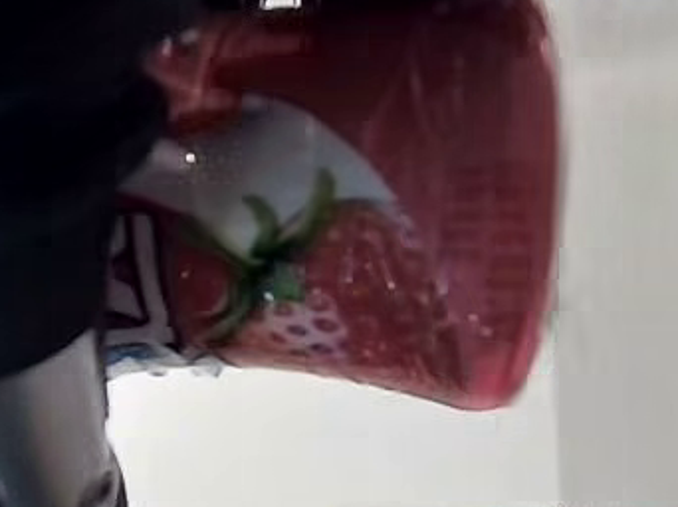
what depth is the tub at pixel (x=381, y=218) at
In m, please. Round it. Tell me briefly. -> About 0.09 m from the camera.
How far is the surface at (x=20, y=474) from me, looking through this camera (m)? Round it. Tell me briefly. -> It's 0.07 m away.
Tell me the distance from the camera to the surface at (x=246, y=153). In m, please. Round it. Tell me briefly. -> Close to 0.09 m.
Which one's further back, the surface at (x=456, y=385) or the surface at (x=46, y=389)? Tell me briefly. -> The surface at (x=456, y=385) is farther.
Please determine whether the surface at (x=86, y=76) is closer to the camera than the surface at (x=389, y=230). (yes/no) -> Yes
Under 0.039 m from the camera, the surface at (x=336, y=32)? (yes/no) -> No
